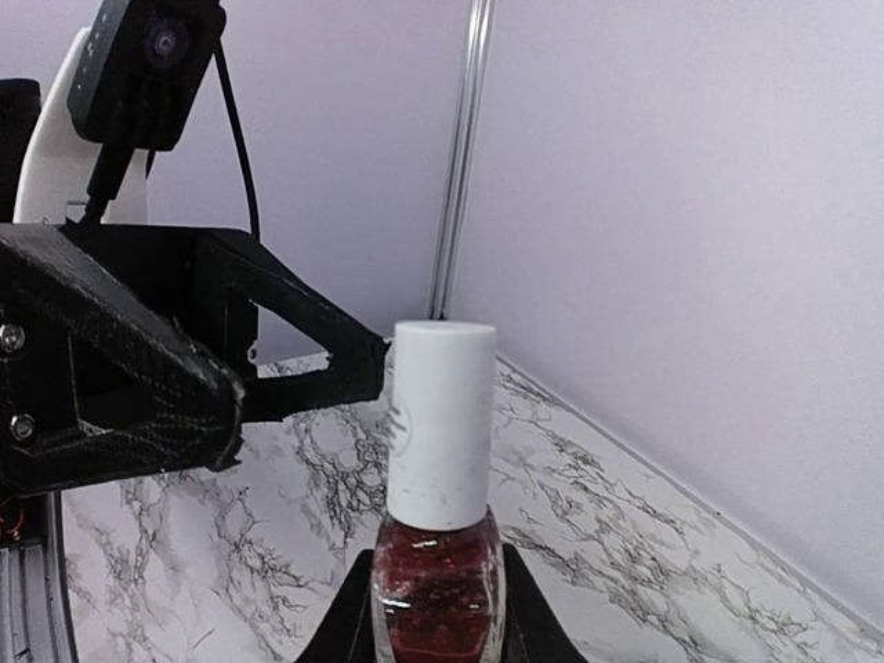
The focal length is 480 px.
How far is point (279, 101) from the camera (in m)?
0.64
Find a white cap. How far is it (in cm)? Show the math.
Location: (446, 362)
Opposite edges: (436, 531), (446, 322)
Size in pixels = sqrt((446 - 436)^2 + (531 - 322)^2) = 209 px
True size ≈ 3.0 cm
Depth = focal length * true size / size in pixels = 480 * 3.0 / 209 = 6.9 cm
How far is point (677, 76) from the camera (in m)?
0.52
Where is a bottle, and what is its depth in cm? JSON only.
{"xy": [437, 567], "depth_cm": 6.4}
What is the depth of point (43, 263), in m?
0.07
